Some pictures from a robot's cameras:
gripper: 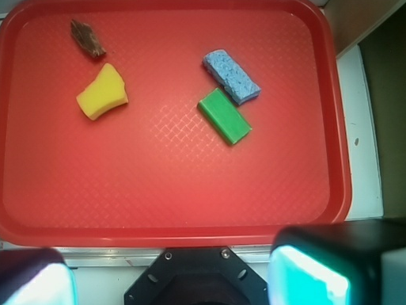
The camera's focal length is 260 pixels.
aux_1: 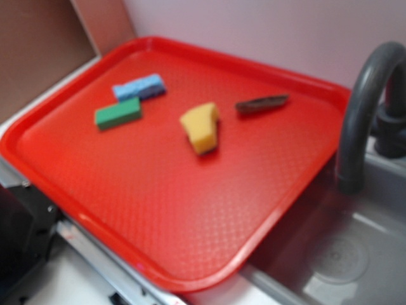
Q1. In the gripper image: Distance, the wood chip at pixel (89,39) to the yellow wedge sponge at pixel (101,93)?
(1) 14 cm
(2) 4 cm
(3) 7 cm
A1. (3)

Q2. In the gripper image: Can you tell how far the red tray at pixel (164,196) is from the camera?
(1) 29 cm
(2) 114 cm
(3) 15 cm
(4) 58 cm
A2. (1)

